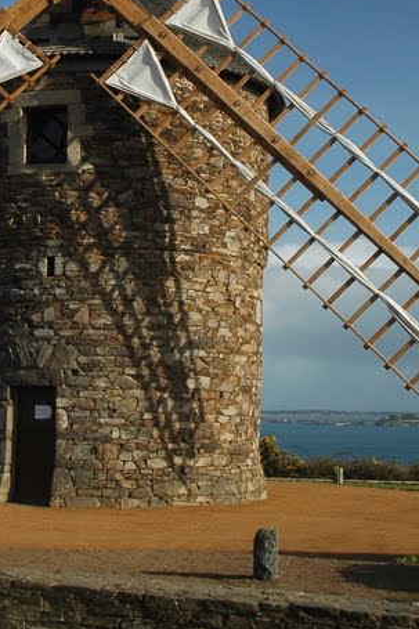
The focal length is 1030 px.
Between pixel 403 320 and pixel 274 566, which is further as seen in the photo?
pixel 403 320

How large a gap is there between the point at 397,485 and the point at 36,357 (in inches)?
367

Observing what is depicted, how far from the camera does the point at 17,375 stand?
48.0 ft

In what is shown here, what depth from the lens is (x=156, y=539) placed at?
38.7 feet

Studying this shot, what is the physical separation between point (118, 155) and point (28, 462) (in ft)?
15.0

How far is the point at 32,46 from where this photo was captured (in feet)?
45.4

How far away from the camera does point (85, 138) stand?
14554 millimetres

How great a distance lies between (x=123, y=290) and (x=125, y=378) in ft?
3.96

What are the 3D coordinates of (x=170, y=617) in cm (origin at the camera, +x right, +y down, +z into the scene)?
(-30, 221, 789)

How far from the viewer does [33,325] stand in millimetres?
14573

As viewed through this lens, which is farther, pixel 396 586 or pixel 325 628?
pixel 396 586

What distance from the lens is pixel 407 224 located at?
1314cm

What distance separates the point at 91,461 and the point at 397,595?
21.4ft

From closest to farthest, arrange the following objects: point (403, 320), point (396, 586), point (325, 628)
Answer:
point (325, 628), point (396, 586), point (403, 320)

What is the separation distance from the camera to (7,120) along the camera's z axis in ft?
48.5

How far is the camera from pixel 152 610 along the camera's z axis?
312 inches

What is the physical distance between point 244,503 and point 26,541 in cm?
461

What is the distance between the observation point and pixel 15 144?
14755 mm

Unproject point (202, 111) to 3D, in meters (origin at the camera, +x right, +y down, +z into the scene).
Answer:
(-0.09, -2.91, 14.63)

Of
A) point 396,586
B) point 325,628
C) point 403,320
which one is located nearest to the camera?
point 325,628

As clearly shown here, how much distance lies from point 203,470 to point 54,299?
3188 mm

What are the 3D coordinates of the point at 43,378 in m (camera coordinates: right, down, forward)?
(-2.33, 0.88, 14.49)
